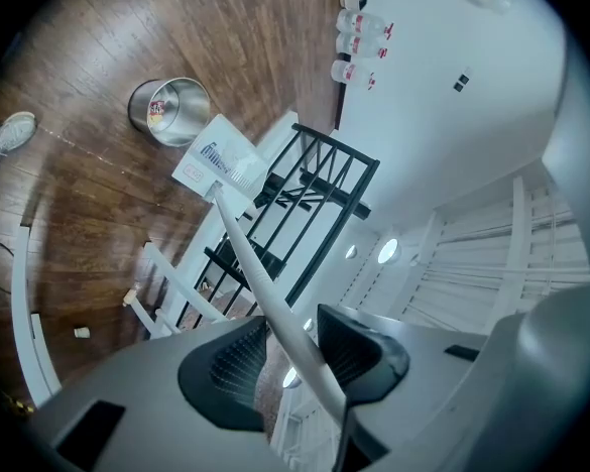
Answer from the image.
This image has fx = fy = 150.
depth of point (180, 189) 0.787 m
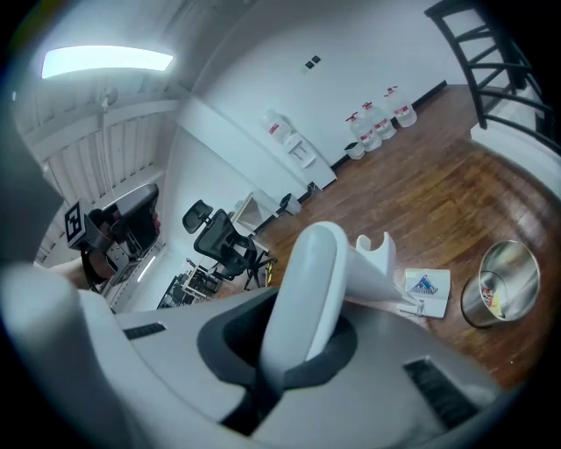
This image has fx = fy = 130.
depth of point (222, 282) 3.145 m
